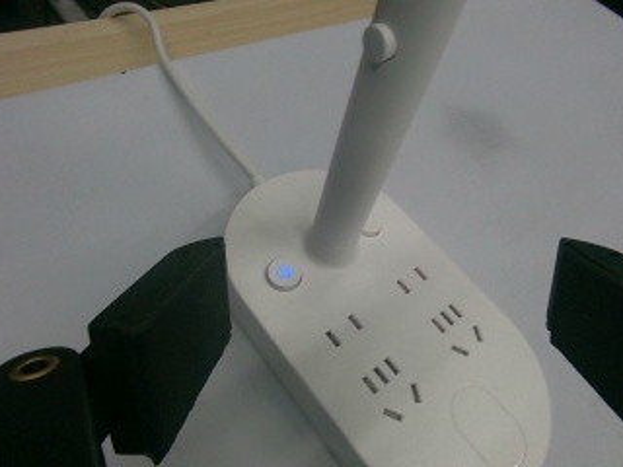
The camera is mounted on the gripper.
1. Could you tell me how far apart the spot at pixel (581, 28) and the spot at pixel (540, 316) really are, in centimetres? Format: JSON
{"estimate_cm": 41}
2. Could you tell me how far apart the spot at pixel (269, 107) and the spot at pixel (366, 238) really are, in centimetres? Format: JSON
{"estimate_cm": 14}
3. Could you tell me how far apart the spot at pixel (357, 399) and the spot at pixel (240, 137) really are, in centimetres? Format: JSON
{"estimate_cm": 18}
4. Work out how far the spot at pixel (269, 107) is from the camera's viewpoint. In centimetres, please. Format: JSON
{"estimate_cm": 30}
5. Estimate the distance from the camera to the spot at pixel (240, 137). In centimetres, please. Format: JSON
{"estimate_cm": 28}
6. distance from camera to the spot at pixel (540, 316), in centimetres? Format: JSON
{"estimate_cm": 24}
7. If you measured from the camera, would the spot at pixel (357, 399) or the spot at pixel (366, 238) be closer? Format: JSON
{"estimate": "spot at pixel (357, 399)"}
